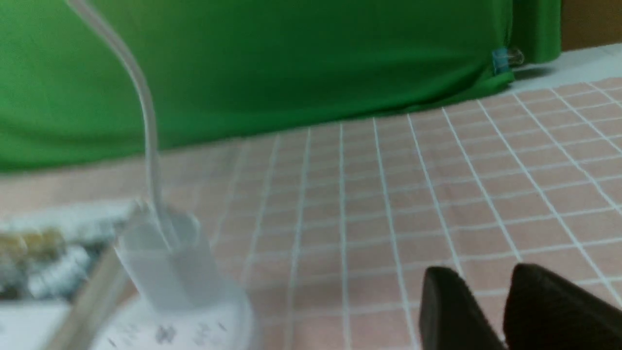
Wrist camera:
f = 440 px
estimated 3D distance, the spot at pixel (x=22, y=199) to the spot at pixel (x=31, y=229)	23.2 cm
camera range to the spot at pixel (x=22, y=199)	70.2 cm
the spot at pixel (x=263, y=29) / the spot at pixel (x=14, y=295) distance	44.5 cm
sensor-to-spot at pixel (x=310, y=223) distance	47.9 cm
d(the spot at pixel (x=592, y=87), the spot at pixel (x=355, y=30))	34.1 cm
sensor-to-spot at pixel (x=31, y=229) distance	51.6 cm
